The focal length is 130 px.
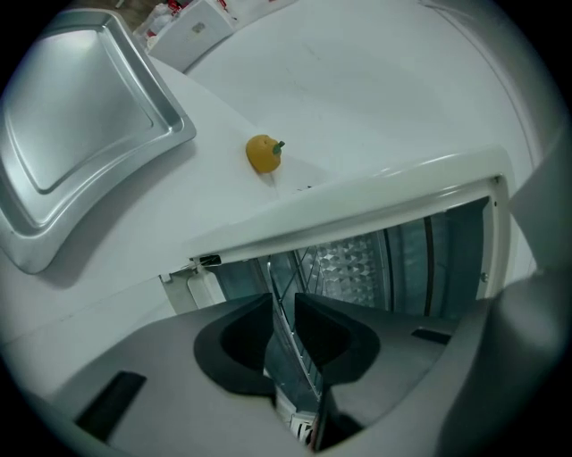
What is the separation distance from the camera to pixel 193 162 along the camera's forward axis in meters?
0.153

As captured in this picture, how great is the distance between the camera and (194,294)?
9.0cm

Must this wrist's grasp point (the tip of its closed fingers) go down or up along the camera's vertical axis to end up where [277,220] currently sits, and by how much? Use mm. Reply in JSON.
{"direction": "up", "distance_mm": 57}

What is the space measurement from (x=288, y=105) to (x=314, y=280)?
1.757ft

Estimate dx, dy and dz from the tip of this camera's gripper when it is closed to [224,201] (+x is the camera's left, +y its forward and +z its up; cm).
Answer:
(9.9, 8.5, 9.5)

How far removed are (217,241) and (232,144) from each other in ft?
0.863

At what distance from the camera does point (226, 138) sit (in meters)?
0.236

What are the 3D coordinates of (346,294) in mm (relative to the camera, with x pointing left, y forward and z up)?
(-160, 312, -171)

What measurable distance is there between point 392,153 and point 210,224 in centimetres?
46.6

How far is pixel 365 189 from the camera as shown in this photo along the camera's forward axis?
0.163 ft

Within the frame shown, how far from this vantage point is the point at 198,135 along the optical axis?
6.61 inches

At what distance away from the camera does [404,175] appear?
0.141 feet

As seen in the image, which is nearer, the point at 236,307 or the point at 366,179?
the point at 366,179

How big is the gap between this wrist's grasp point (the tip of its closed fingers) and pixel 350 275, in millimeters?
252

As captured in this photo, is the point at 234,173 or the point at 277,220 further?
the point at 234,173

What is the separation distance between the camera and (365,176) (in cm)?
5.0

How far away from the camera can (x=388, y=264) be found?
0.796 feet

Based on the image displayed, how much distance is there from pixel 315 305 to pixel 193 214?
154 millimetres

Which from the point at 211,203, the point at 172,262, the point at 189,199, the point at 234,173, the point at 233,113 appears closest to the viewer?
the point at 172,262

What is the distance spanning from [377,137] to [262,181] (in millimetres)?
352

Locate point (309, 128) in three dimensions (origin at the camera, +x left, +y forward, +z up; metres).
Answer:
(-0.075, 0.347, 0.302)

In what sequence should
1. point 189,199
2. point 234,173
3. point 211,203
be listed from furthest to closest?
point 234,173 > point 211,203 > point 189,199

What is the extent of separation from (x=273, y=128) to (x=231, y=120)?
15.8cm

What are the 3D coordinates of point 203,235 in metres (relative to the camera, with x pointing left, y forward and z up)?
(0.057, 0.087, -0.005)

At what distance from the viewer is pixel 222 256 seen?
0.091 meters

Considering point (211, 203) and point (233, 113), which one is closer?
point (211, 203)

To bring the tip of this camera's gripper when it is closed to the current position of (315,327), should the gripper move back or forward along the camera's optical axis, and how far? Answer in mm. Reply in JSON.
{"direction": "back", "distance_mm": 36}
